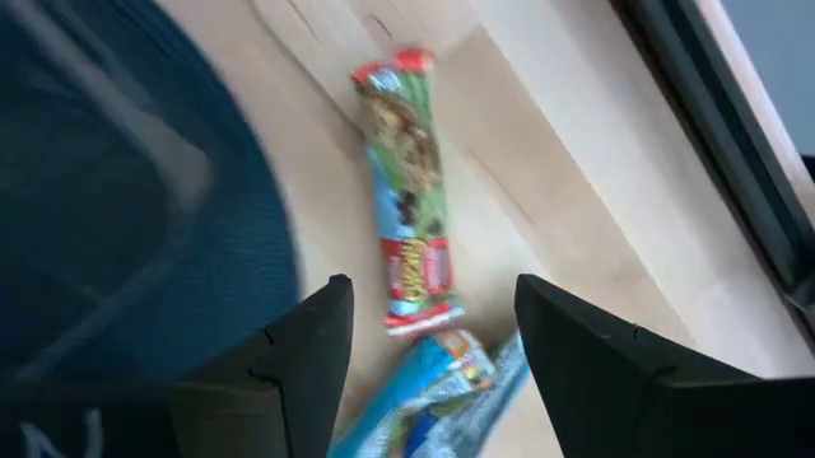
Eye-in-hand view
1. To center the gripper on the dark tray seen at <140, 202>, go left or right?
left
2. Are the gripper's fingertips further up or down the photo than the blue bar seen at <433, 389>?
up
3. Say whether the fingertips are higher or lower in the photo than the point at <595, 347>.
higher
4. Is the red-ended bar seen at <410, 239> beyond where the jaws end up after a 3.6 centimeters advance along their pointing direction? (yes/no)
yes
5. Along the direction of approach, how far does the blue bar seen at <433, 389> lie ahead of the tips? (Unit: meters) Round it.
0.07 meters
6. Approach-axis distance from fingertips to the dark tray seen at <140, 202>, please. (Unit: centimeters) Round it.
10 centimeters
